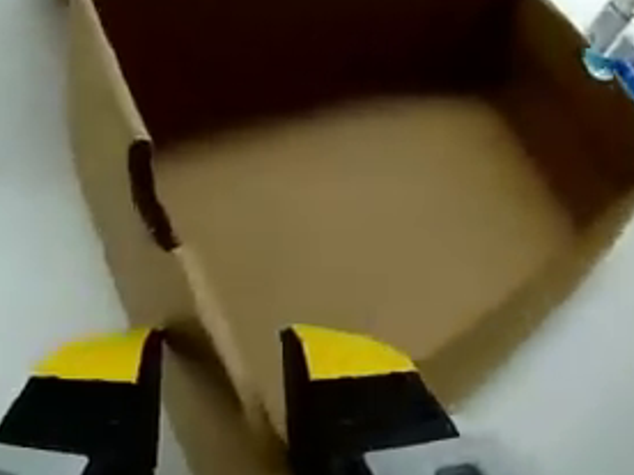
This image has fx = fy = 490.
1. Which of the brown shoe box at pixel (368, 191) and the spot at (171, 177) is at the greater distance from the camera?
The brown shoe box at pixel (368, 191).
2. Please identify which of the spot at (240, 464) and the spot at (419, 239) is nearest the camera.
The spot at (240, 464).
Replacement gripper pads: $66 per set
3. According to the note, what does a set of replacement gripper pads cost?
$66
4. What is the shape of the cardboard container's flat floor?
Rectangular
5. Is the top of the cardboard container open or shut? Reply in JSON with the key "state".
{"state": "open"}
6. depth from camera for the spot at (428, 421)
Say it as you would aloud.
Eight centimetres.
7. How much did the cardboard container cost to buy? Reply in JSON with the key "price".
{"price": "can't tell from the photo"}
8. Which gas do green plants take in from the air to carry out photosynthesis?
Green plants take in carbon dioxide for photosynthesis.
